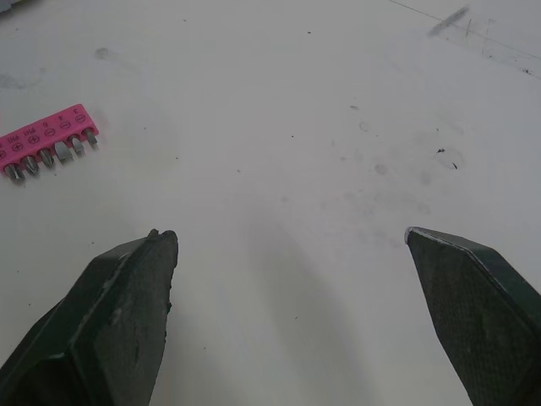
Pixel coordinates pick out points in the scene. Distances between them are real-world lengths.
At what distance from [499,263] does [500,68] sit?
0.245m

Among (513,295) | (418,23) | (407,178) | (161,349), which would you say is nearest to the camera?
(513,295)

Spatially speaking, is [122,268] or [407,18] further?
[407,18]

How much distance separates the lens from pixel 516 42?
0.263 meters

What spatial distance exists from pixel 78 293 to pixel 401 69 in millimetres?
237

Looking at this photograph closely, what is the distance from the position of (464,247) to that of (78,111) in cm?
17.4

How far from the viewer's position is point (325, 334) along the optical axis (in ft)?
0.460

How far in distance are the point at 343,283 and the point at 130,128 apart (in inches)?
5.35

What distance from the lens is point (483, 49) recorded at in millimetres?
254

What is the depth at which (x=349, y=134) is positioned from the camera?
195mm

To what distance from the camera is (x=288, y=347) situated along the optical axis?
0.137 meters

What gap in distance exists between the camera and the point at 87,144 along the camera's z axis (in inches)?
6.73

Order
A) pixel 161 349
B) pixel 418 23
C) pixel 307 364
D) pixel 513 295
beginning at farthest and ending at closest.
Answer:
pixel 418 23, pixel 307 364, pixel 161 349, pixel 513 295

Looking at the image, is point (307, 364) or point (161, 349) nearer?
point (161, 349)

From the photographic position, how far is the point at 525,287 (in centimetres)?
6.2

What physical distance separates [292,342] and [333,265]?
0.132 feet

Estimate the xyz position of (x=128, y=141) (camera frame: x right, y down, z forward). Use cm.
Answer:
(-7.4, -3.3, 17.4)

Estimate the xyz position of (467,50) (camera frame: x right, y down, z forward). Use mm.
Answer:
(151, -118, 250)

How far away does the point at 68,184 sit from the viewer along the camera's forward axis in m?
0.161

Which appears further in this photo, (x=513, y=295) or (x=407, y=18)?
(x=407, y=18)

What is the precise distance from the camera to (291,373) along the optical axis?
132mm

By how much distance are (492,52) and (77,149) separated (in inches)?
11.72

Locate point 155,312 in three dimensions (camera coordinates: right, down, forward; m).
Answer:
(-0.027, 0.026, 0.079)
